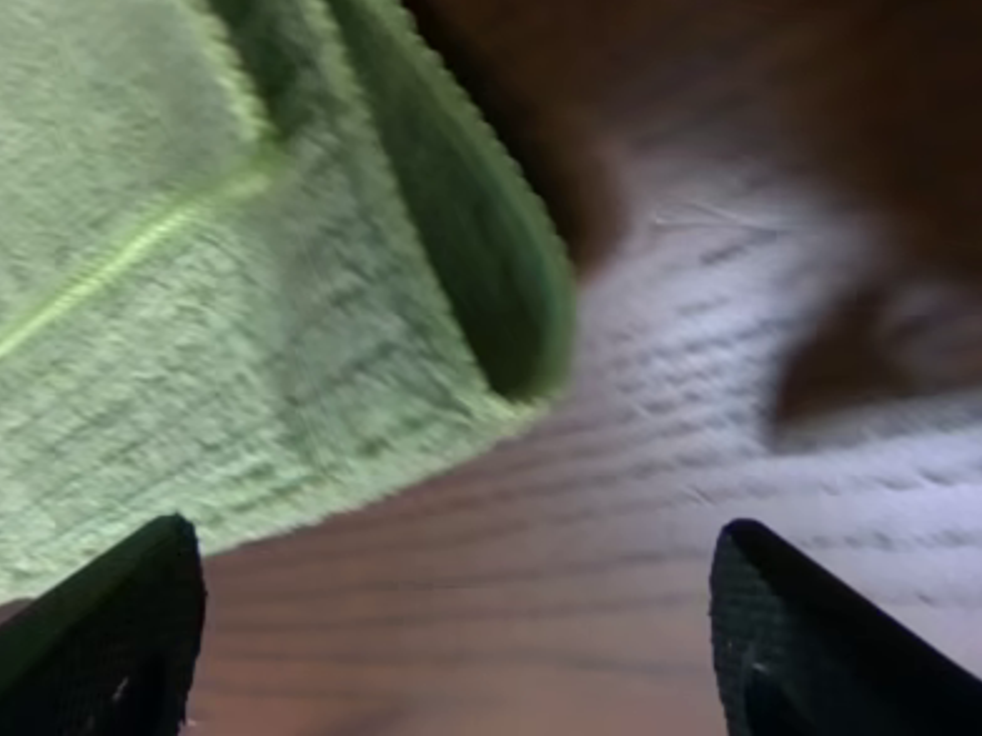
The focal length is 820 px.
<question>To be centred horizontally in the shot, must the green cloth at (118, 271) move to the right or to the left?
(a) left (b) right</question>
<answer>(b)</answer>
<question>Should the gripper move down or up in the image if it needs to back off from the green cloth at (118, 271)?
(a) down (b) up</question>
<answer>(a)</answer>
